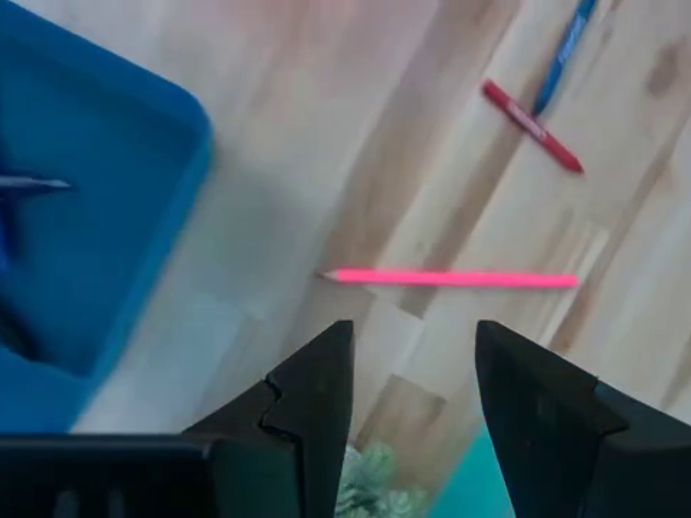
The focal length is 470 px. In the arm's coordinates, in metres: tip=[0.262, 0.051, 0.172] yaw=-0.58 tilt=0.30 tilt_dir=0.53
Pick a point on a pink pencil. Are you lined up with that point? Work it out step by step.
Pink pencil: pixel (350, 275)
Where the gripper would land: (357, 270)
Error right in the picture ≈ -0.004 m
Error up in the picture ≈ -0.003 m
Picture right, in the arm's axes = (cos(yaw), sin(yaw)) = (cos(-0.58), sin(-0.58)) = (0.836, -0.548)
Picture up, in the arm's axes = (-sin(yaw), cos(yaw)) = (0.548, 0.836)
Move = error right · picture right + error up · picture up = -0.004 · (0.836, -0.548) + (-0.003) · (0.548, 0.836) = (-0.005, 0.000) m
Target = tip + move = (0.262, 0.051) + (-0.005, 0.000) = (0.257, 0.051) m
Distance to move = √((-0.005)² + 0.000²) = 0.005 m
Lined up (within 0.02 m)? 0.005 < 0.02, so yes
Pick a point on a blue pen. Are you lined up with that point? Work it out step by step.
Blue pen: pixel (570, 38)
Where the gripper would land: (357, 270)
Error right in the picture ≈ 0.138 m
Error up in the picture ≈ 0.148 m
Picture right, in the arm's axes = (cos(yaw), sin(yaw)) = (cos(-0.58), sin(-0.58)) = (0.836, -0.548)
Picture up, in the arm's axes = (-sin(yaw), cos(yaw)) = (0.548, 0.836)
Move = error right · picture right + error up · picture up = 0.138 · (0.836, -0.548) + 0.148 · (0.548, 0.836) = (0.196, 0.048) m
Target = tip + move = (0.262, 0.051) + (0.196, 0.048) = (0.458, 0.099) m
Distance to move = √(0.196² + 0.048²) = 0.202 m
Lined up (within 0.02 m)? 0.202 ≥ 0.02, so no
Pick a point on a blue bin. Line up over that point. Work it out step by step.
Blue bin: pixel (100, 127)
Where the gripper would land: (357, 270)
Error right in the picture ≈ -0.148 m
Error up in the picture ≈ 0.085 m
Picture right, in the arm's axes = (cos(yaw), sin(yaw)) = (cos(-0.58), sin(-0.58)) = (0.836, -0.548)
Picture up, in the arm's axes = (-sin(yaw), cos(yaw)) = (0.548, 0.836)
Move = error right · picture right + error up · picture up = -0.148 · (0.836, -0.548) + 0.085 · (0.548, 0.836) = (-0.077, 0.152) m
Target = tip + move = (0.262, 0.051) + (-0.077, 0.152) = (0.185, 0.203) m
Distance to move = √((-0.077)² + 0.152²) = 0.170 m
Lined up before the move (within 0.02 m)? 0.170 ≥ 0.02, so no
